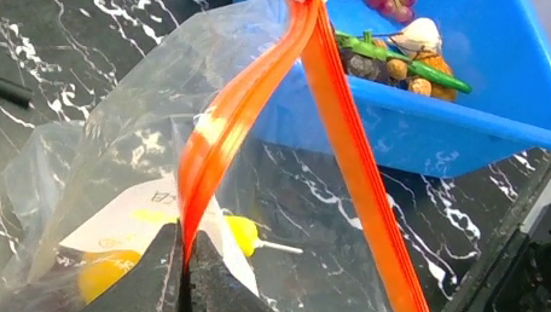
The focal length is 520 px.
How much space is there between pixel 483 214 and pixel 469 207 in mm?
19

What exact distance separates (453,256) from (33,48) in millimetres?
428

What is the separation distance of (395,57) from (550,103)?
0.14 m

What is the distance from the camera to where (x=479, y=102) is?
1.906ft

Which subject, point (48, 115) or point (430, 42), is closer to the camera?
point (48, 115)

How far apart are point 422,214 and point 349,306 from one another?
142 millimetres

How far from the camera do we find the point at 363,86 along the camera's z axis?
1.250 ft

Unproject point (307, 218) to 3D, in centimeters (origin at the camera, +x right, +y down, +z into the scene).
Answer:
(2.6, 5.4, 46.2)

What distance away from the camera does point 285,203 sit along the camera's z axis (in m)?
0.46

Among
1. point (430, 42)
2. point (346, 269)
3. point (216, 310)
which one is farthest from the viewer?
point (430, 42)

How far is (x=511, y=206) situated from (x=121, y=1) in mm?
465

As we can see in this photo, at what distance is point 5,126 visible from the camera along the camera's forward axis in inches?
14.33

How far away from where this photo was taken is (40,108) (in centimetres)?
38.6

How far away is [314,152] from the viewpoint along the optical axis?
491mm

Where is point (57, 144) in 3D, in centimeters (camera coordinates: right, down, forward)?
(-16.3, -0.9, 37.2)

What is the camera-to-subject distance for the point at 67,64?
41.8 cm

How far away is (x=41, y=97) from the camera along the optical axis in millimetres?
391

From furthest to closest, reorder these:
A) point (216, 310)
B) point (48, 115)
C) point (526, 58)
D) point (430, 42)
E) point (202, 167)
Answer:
point (430, 42)
point (526, 58)
point (48, 115)
point (202, 167)
point (216, 310)

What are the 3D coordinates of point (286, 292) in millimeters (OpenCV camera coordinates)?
(8, 108, 416)

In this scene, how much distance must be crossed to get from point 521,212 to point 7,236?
530mm

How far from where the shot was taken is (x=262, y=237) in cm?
42.9

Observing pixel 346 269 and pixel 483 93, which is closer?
pixel 346 269

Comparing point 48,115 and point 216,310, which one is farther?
point 48,115
